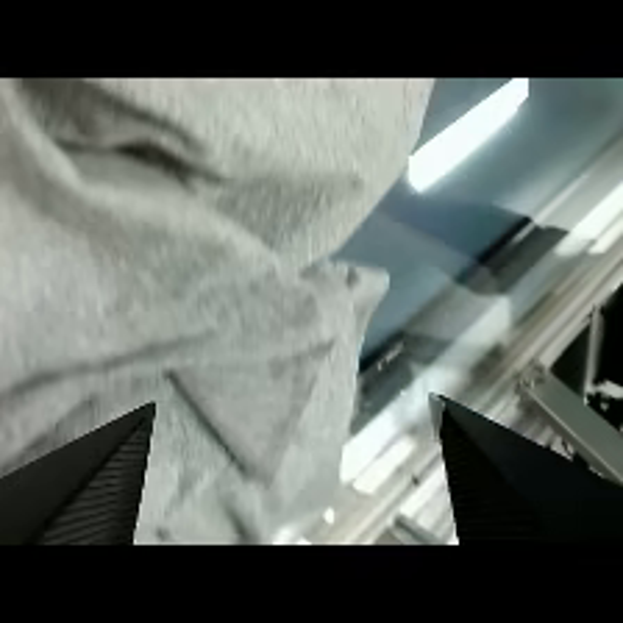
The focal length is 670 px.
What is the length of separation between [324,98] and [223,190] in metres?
0.06

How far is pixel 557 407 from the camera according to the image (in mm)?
537

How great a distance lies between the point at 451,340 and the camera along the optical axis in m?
0.49

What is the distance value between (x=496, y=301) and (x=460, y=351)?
5.0 centimetres

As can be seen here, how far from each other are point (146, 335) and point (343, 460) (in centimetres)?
21.6

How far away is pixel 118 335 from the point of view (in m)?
0.26

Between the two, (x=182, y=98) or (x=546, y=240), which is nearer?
(x=182, y=98)

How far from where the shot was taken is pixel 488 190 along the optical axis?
45.0cm

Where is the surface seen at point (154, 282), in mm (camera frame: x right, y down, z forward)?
(-54, -16, 265)

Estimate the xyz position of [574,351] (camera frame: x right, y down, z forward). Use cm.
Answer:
(27.2, 2.8, 64.0)

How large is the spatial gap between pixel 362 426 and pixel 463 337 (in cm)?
10.9

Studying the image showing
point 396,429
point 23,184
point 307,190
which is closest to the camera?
point 23,184

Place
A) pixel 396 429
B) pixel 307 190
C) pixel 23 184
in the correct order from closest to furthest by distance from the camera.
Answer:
pixel 23 184 → pixel 307 190 → pixel 396 429

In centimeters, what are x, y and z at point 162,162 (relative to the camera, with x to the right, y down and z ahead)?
(-4.8, -6.1, 25.3)

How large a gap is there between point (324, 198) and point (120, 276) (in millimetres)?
106

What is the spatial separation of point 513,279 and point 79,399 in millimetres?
371

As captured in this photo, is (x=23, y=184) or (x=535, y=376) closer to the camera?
(x=23, y=184)

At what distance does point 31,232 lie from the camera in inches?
8.80

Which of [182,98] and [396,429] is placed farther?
[396,429]

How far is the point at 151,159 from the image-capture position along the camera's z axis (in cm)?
25.0

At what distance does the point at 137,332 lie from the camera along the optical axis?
0.875 ft

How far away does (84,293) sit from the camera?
0.25 metres

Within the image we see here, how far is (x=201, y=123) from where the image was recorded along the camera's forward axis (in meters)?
0.25
